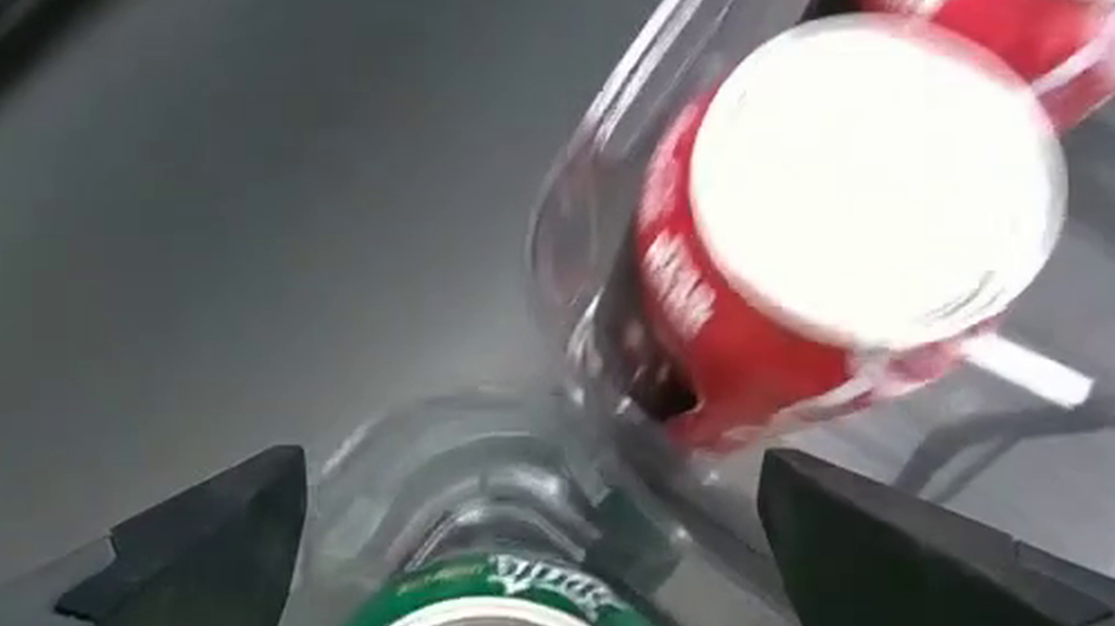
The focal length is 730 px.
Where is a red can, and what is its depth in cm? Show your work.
Pixel: (845, 231)
Edge pixels: (686, 108), (955, 361)
Span in the image = sqrt((955 - 686)^2 + (361 - 108)^2) = 369 px
True span ≈ 6.0 cm
Distance from the camera = focal length * true span / span in the image = 730 * 6.0 / 369 = 11.9 cm
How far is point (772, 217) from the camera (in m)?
0.113
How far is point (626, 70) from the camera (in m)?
0.267
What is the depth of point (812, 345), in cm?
11.1
